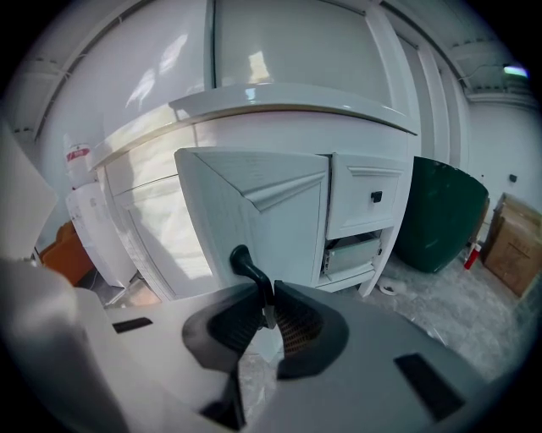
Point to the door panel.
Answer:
(272, 211)

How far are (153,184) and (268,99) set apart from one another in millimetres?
296

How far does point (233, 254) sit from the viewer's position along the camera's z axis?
9.7cm

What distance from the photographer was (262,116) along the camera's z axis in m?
0.20

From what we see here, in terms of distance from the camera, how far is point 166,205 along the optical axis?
9.79 inches

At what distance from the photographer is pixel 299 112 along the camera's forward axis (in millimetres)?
204

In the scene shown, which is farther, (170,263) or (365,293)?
(365,293)

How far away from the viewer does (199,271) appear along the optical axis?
33.5 cm

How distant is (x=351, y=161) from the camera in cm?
24.7

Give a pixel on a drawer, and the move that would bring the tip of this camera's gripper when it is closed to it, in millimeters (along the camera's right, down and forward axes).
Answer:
(371, 199), offset (272, -102, 181)

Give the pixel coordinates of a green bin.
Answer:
[439,215]

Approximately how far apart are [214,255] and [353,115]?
354 millimetres

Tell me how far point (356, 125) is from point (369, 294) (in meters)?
0.76

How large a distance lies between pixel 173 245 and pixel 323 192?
403mm

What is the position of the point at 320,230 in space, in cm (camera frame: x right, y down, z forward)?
(12.4, 3.3, 31.0)

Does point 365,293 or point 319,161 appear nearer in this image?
point 319,161

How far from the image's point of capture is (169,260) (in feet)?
1.02

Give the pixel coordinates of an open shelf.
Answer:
[351,253]

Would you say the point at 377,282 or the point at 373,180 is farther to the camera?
the point at 377,282

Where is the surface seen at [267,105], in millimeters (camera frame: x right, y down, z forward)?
(-7, -197, 182)

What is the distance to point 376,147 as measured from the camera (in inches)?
9.33
